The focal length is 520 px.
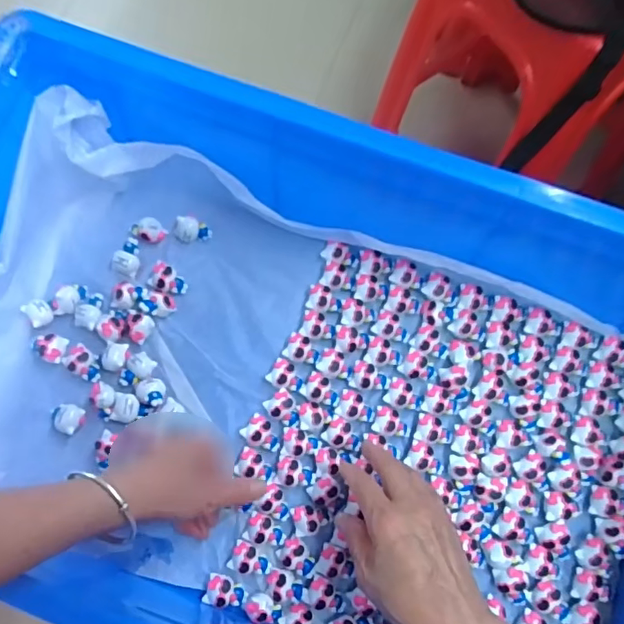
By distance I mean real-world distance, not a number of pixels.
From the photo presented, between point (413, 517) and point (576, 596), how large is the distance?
20.1 centimetres

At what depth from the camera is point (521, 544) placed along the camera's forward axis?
42.7cm

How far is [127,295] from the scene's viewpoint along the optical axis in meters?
0.491

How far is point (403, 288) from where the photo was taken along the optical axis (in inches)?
19.96

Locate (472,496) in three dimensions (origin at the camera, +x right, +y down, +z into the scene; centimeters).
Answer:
(13.9, 16.3, 43.8)

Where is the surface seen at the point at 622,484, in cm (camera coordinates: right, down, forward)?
(26.7, 15.2, 44.0)

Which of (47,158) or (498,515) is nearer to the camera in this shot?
(498,515)

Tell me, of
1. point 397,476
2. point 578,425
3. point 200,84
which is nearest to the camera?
point 397,476

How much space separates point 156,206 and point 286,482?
0.302 m

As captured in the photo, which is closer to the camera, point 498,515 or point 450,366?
point 498,515

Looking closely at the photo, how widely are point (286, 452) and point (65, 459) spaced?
19.6cm

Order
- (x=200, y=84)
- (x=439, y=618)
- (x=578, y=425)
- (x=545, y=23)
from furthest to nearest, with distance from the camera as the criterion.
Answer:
(x=545, y=23), (x=200, y=84), (x=578, y=425), (x=439, y=618)

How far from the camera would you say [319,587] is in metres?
0.397

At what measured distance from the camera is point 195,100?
548 mm

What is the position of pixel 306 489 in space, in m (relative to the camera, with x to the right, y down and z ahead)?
(-0.005, 0.157, 0.435)

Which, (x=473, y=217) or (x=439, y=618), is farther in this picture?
(x=473, y=217)

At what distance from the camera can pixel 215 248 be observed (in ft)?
1.746

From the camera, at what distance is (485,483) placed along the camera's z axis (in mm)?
437

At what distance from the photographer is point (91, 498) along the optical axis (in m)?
0.300

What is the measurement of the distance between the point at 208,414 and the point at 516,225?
37.7 centimetres

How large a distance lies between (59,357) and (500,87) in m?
1.135

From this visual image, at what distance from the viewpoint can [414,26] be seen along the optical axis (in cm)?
88.8

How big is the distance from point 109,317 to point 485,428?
35.6cm
